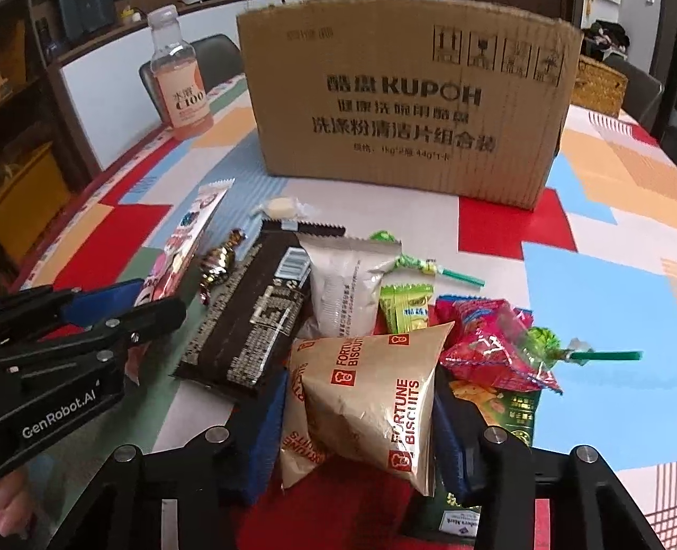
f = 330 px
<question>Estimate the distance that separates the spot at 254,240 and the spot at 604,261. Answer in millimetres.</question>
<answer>264 millimetres</answer>
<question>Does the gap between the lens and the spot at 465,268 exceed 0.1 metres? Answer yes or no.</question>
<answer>Yes</answer>
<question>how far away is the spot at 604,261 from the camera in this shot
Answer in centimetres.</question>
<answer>19.1 centimetres</answer>
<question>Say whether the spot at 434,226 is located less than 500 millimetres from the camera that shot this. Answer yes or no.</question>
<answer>Yes</answer>
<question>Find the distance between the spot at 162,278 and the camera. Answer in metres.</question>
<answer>0.160 metres</answer>
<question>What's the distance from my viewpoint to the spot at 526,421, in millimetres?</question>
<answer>123 millimetres</answer>
